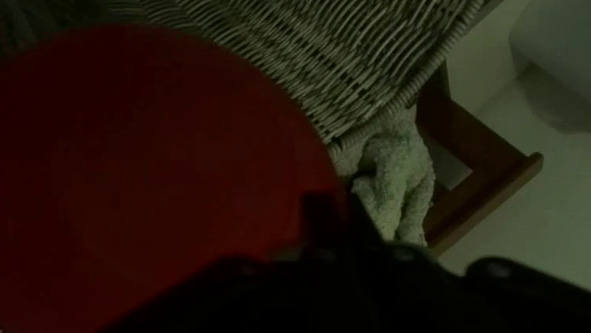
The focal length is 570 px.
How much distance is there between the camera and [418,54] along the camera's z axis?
361mm

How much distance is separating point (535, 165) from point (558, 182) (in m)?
0.222

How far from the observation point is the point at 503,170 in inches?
42.52

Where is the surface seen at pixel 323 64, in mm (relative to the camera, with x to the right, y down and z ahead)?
(18, -67, 382)

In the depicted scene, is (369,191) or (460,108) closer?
(369,191)

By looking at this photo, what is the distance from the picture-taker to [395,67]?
36.7 centimetres

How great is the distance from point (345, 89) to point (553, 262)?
983 mm

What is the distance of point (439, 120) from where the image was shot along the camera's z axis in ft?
3.821

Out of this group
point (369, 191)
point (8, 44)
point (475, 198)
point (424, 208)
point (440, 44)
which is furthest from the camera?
point (475, 198)

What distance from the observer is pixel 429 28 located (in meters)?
0.363

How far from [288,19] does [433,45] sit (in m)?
0.101

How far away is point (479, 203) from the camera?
1.066 m

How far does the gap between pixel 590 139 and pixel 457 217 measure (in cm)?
39.2

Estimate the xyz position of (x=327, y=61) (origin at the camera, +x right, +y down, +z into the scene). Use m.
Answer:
(0.020, -0.069, 0.382)

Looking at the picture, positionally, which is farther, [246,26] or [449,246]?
[449,246]

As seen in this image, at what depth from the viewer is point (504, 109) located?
4.348ft

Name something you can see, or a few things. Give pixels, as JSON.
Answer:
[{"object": "bowl", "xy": [134, 181]}]

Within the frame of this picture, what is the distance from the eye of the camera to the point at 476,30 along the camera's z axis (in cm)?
109.4
